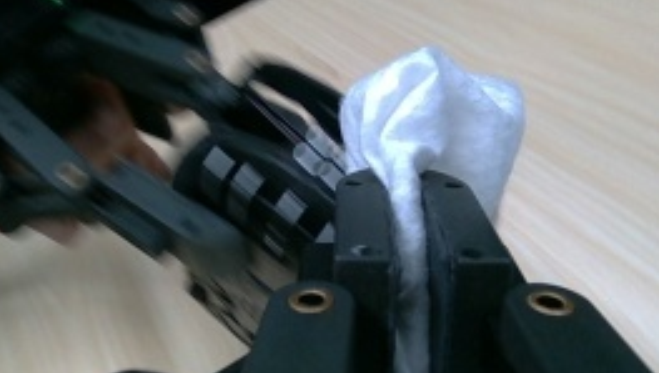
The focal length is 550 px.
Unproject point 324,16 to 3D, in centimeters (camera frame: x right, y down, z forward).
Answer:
(-0.4, -14.5, 46.1)

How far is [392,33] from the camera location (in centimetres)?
41.2

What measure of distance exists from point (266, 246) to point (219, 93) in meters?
0.04

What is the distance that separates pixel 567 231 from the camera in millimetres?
250

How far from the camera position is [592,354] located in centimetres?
5.8

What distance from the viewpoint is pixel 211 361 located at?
25.2cm

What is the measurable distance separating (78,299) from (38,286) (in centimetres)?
3.3

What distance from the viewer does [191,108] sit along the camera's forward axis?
17.3 cm

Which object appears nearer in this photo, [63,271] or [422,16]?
[63,271]

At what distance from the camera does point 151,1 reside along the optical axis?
0.17m

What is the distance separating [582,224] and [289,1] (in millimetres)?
346

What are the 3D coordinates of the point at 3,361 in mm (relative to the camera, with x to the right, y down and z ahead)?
(-166, 89, 283)

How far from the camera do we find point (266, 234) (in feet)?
0.47

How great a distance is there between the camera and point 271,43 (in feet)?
1.47

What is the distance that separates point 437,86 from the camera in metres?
0.10

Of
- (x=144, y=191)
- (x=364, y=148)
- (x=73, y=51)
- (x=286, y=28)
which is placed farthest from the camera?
(x=286, y=28)

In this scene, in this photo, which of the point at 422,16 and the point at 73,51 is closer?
the point at 73,51

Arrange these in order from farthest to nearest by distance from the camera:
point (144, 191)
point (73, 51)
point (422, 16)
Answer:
1. point (422, 16)
2. point (73, 51)
3. point (144, 191)

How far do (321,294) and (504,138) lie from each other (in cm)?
6.1

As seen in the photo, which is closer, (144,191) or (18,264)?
(144,191)

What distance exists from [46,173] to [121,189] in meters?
0.02

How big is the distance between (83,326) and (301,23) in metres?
0.29

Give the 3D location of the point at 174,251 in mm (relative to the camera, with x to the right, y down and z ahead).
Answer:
(-39, 16, 139)
